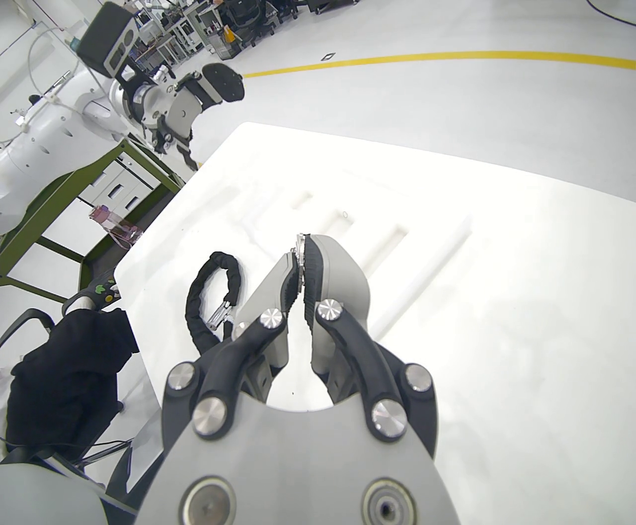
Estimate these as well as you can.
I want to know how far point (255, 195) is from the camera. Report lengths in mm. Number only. 521
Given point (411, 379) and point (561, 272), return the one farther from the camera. point (561, 272)
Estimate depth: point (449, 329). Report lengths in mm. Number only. 258
